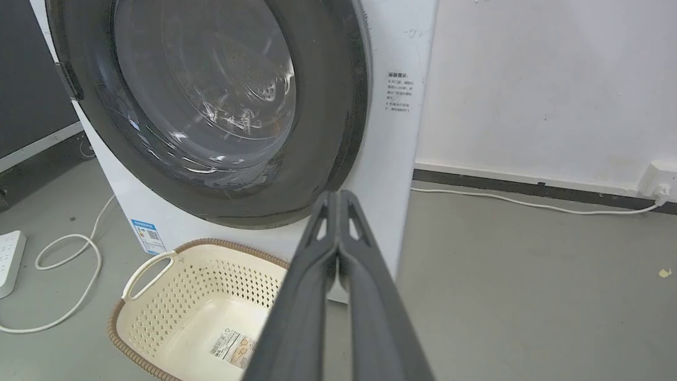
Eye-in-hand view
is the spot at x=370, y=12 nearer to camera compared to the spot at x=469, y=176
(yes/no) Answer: Yes.
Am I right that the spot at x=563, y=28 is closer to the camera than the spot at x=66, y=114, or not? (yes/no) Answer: Yes.
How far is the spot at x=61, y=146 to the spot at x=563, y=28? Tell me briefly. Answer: Somewhere around 1.757 metres.
